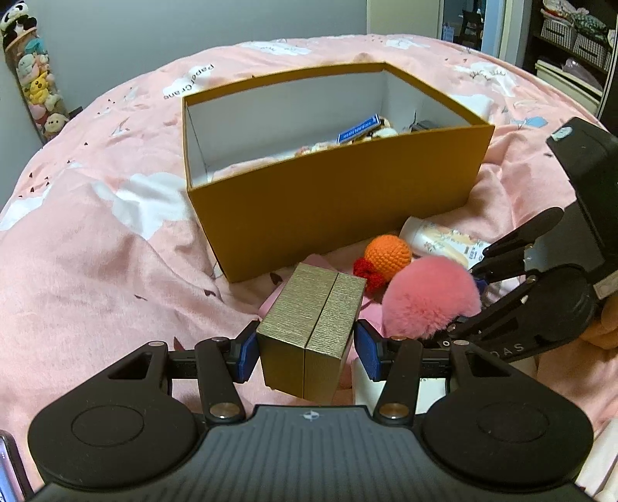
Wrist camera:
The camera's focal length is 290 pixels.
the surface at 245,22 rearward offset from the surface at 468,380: 136.1 cm
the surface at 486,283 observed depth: 20.3 cm
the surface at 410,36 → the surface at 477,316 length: 147.6 cm
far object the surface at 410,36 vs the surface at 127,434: the surface at 410,36
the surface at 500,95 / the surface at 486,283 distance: 47.1 cm
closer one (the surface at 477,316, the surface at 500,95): the surface at 477,316
